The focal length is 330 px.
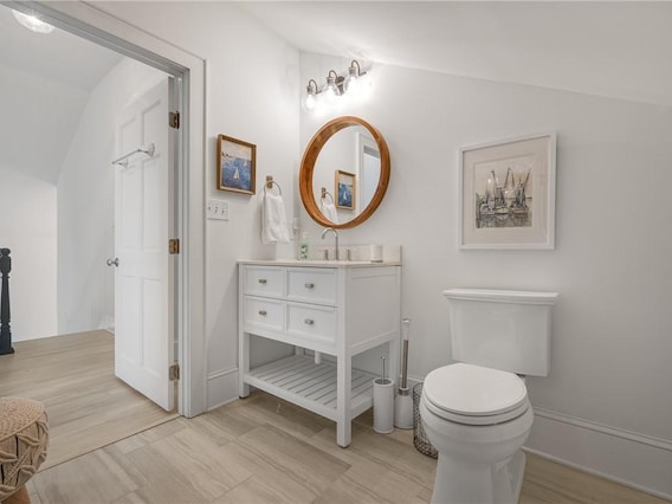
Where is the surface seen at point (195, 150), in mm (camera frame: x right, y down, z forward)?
(-781, -565, 1872)

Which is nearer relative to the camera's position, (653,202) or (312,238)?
(653,202)

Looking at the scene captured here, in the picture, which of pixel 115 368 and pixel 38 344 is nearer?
pixel 115 368

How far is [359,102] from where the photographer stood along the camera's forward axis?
7.03 feet

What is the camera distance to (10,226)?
3.09 m

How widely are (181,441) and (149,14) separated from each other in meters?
2.09

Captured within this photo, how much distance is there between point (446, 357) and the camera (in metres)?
1.79

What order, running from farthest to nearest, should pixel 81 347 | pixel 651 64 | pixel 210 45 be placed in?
pixel 81 347
pixel 210 45
pixel 651 64

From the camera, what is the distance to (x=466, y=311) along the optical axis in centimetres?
150

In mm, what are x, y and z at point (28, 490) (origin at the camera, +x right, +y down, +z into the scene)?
(-1178, 917, 1302)

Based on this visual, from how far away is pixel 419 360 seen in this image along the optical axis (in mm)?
1901

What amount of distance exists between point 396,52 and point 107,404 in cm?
269

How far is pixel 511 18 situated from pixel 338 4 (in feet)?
2.81

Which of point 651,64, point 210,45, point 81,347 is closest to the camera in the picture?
point 651,64

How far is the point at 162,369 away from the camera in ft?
6.34

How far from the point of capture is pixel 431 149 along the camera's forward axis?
1.84 m

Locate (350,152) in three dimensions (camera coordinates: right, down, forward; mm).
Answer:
(101, -662, 2198)

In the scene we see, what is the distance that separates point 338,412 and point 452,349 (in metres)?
0.62

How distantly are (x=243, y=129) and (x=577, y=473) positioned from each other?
2.47 metres

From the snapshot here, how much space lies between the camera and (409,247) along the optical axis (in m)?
1.93

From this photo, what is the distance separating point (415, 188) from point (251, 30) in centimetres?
148

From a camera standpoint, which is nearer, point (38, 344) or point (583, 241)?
point (583, 241)

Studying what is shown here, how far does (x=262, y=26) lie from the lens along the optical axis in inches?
86.8
